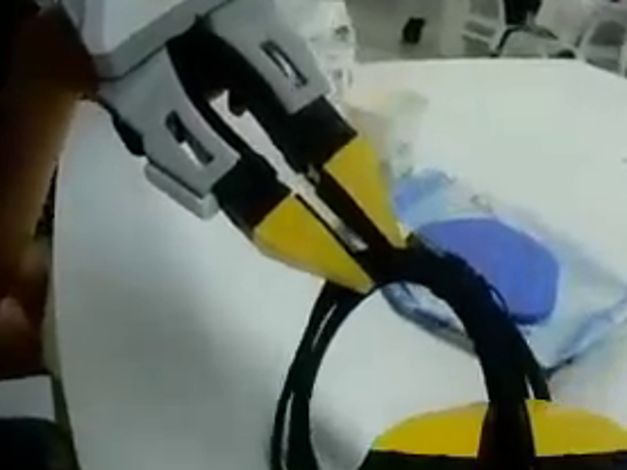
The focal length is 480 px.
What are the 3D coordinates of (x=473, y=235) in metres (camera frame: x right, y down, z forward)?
(0.111, 0.000, 0.323)

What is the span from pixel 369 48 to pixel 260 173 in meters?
4.584

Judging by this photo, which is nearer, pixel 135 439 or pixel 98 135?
pixel 135 439

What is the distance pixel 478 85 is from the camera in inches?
29.19

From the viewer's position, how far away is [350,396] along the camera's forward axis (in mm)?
236

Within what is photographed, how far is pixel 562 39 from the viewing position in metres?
2.511

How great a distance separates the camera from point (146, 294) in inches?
12.07

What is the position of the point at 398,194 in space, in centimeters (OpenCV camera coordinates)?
(6.4, -3.1, 35.9)

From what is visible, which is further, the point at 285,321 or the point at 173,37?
the point at 285,321

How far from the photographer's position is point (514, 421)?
106 mm

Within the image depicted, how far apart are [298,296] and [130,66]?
17.7 centimetres

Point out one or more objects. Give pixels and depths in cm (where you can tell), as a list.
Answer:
- flat blue plastic packet [512,271]: 29.0 cm
- cable [301,405]

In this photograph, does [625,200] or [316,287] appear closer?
[316,287]

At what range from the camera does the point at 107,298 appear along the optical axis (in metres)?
0.301

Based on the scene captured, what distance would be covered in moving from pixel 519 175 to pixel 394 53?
4.233m

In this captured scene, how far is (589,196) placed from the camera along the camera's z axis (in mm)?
407

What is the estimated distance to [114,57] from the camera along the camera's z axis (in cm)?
15.8

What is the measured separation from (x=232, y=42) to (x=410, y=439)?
16.2cm
